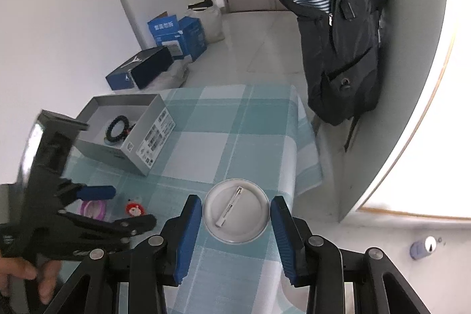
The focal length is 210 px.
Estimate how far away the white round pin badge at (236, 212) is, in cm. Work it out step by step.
Actual size ≈ 4.0 cm
Opposite edges: (236, 178), (236, 244)
Size in the image = 244 - 178 = 66 px
Distance = focal length × actual size / size in the image = 210 × 4.0 / 66 = 12.7 cm
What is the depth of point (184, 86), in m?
1.16
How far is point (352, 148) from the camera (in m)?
0.54
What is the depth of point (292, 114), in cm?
27.3
